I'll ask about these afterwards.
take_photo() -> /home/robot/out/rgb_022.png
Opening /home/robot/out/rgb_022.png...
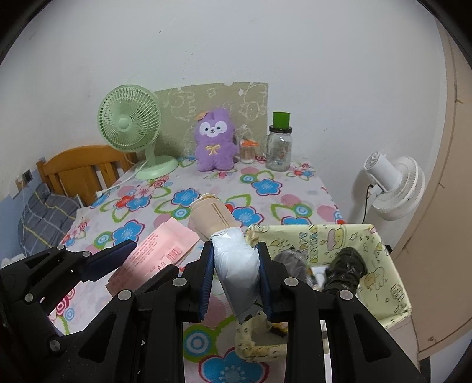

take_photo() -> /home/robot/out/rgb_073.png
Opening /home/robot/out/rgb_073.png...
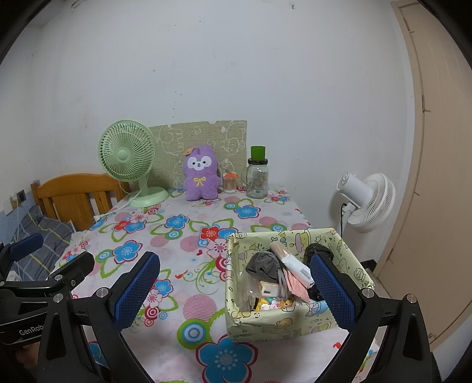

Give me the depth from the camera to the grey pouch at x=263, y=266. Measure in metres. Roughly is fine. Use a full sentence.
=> Along the camera's viewing axis, the grey pouch at x=263, y=266 is 0.25 m out.
